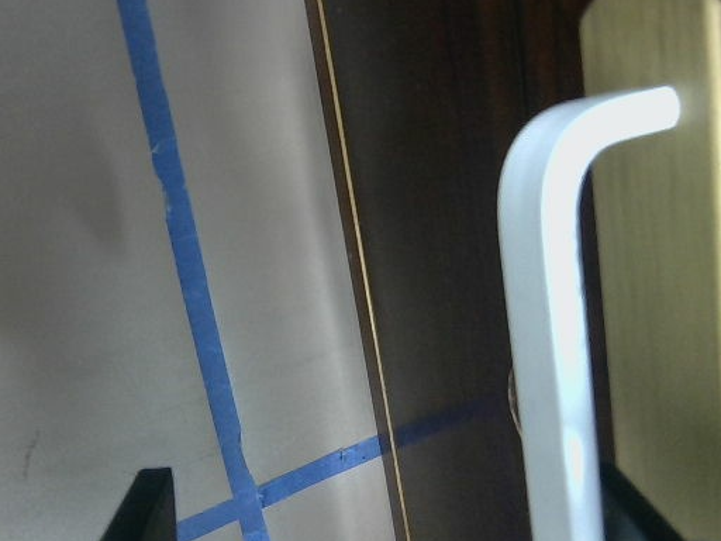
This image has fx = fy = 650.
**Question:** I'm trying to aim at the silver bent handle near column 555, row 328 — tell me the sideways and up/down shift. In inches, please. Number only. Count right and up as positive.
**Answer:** [1, 2]

